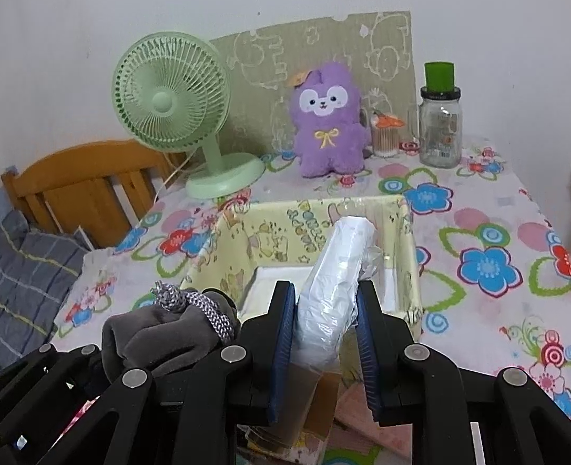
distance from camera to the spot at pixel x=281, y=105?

Approximately 26.1in

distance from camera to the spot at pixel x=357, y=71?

Approximately 23.0in

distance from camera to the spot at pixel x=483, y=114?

Approximately 22.4in

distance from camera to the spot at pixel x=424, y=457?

Approximately 1.8in

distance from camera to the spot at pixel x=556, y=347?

Approximately 8.5in

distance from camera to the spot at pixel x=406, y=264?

Approximately 9.5in

